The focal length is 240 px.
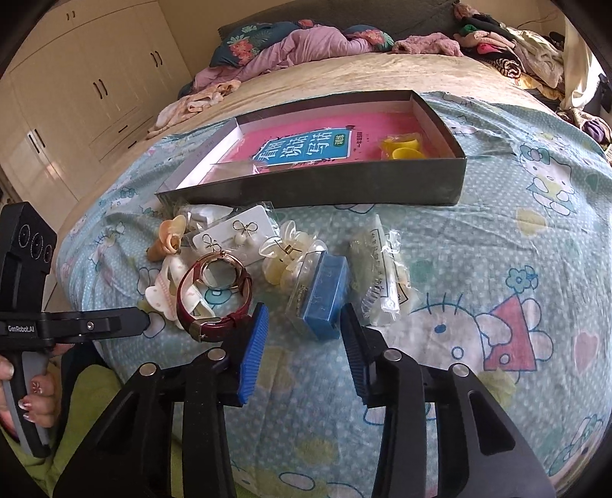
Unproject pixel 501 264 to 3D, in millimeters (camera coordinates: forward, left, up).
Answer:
(114, -130, -8)

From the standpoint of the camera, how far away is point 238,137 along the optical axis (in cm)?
35.8

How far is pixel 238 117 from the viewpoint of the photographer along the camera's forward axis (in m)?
0.348

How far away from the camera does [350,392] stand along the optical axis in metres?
0.106

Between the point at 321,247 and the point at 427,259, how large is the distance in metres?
0.071

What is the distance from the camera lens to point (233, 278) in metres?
0.172

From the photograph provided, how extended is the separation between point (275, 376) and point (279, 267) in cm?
6.8

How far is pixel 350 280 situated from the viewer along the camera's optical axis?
0.142 metres

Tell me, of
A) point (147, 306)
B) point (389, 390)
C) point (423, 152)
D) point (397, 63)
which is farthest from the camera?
point (397, 63)

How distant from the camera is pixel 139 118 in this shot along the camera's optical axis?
1628mm

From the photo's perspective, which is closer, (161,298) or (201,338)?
(201,338)

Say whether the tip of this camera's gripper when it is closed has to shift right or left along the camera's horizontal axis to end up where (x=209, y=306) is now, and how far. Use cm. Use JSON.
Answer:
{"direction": "left", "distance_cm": 7.0}

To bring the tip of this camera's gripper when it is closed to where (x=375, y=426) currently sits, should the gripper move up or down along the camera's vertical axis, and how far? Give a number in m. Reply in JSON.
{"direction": "down", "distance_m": 0.052}

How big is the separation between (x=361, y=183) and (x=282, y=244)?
72 millimetres

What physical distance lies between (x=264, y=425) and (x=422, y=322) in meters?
0.107

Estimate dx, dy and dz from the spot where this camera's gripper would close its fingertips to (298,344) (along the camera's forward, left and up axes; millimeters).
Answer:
(1, 4, -18)

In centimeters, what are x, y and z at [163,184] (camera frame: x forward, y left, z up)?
(23.1, 16.4, 7.8)

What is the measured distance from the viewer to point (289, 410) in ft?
0.352

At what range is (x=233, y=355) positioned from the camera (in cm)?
7.8

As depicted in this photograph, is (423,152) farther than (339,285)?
Yes

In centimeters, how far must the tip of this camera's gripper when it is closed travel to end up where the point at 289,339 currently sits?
1.9

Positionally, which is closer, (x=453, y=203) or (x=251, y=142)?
(x=453, y=203)

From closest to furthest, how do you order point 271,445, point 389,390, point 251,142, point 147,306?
point 389,390, point 271,445, point 147,306, point 251,142

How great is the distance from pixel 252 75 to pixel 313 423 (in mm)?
1624

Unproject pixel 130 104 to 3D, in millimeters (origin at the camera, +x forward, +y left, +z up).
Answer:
(1463, 1695, 1431)

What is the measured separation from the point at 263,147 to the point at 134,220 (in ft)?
0.691

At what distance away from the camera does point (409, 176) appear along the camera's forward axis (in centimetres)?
14.7
